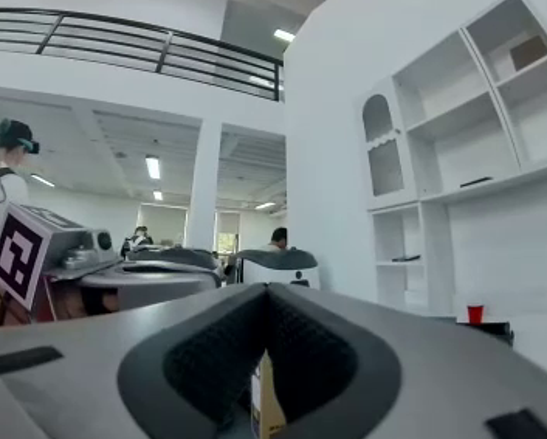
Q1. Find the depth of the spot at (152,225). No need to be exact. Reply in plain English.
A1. It's roughly 20 feet from the lens.

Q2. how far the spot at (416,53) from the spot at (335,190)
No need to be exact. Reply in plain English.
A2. I'd say 4 feet.

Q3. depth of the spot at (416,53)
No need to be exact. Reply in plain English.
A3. It's about 3 feet away.

